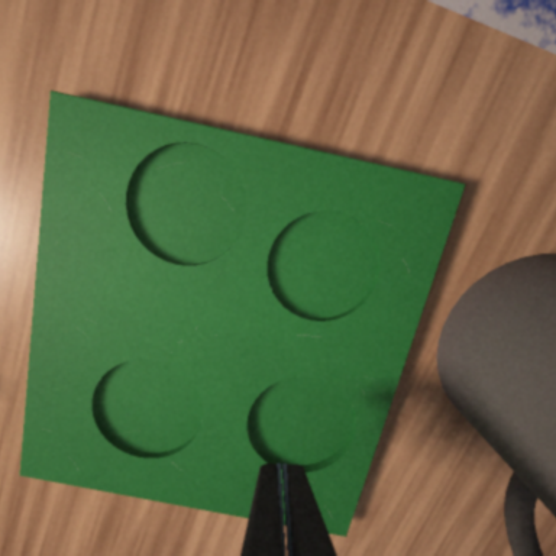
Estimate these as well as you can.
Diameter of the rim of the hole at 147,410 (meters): 0.047 meters
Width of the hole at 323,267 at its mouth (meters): 0.043 meters
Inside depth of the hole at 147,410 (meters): 0.004 meters
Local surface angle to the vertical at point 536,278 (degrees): 0°
